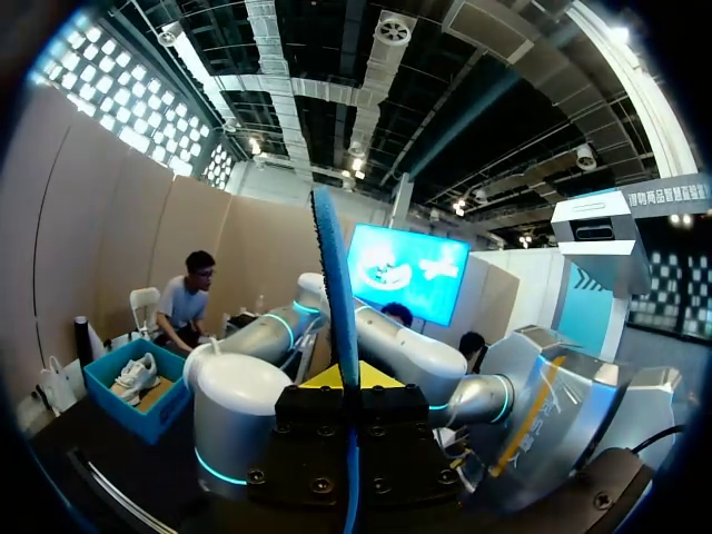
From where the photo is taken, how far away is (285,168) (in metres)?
7.175

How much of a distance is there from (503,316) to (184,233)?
384.7 centimetres

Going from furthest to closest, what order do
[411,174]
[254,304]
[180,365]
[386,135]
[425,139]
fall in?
1. [411,174]
2. [386,135]
3. [425,139]
4. [254,304]
5. [180,365]

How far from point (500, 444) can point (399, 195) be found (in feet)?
21.479

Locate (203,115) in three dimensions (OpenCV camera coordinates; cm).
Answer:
(-400.0, -416.4, 421.7)

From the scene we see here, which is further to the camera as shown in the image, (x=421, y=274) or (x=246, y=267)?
(x=246, y=267)

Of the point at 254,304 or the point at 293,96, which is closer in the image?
the point at 254,304

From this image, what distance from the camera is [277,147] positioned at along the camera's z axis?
632.0 cm

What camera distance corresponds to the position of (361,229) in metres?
2.137

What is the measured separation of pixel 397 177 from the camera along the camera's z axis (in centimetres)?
664.2

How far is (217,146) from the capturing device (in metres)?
5.497

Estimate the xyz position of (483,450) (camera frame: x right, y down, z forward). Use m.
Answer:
(0.328, 0.451, 0.400)

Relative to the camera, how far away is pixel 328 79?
3.099m

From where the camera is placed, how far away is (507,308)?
8.007 feet

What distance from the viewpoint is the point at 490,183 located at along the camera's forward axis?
4998mm

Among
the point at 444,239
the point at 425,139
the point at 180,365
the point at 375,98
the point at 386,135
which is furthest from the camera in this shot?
the point at 386,135

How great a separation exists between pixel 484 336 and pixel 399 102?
4552 millimetres

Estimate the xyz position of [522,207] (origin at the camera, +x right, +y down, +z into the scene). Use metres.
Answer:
(4.766, -1.836, 5.241)

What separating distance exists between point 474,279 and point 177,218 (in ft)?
10.698

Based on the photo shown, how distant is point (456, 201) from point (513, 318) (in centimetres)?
517.8

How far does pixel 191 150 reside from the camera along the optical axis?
4.517 m

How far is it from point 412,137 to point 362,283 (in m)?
4.532
